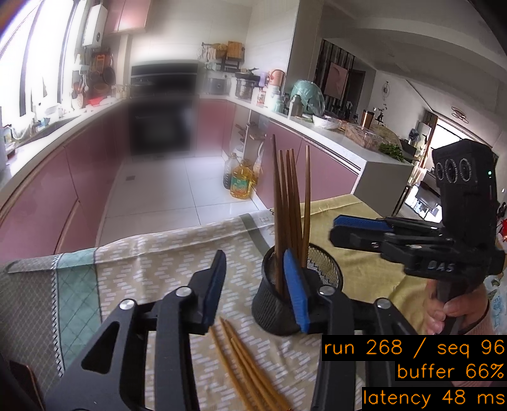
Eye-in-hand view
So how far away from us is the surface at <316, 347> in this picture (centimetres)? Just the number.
19.4
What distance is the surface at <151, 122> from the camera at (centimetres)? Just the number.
181.8
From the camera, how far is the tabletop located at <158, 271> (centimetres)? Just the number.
24.7
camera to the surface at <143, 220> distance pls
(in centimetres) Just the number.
130.1
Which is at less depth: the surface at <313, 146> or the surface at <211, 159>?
surface at <313, 146>
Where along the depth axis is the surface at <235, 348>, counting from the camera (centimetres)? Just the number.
18.4
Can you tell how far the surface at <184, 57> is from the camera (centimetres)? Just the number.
190.2
